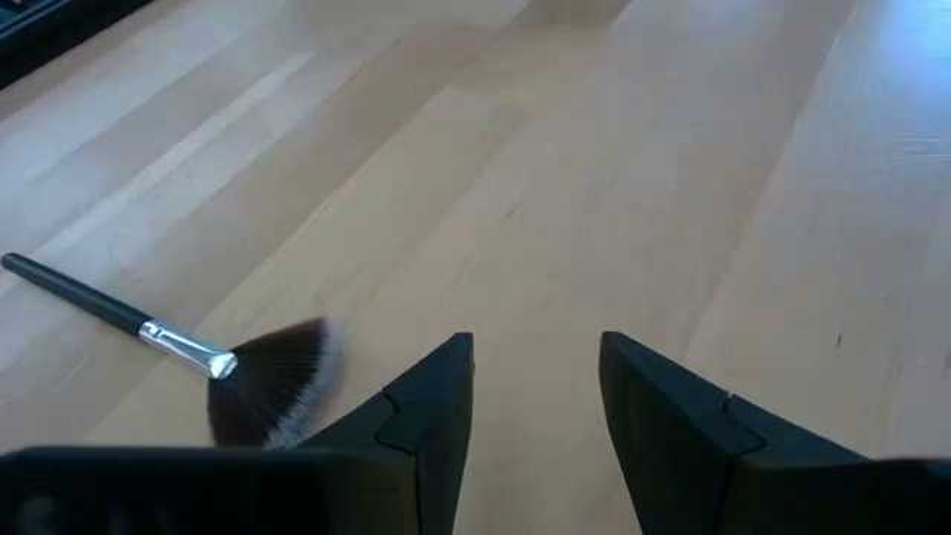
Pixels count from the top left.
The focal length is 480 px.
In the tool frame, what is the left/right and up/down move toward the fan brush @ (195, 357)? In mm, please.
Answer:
The gripper should go 102 millimetres left and 23 millimetres down.
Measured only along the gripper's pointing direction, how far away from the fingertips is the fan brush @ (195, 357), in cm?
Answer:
3.8 centimetres or so.
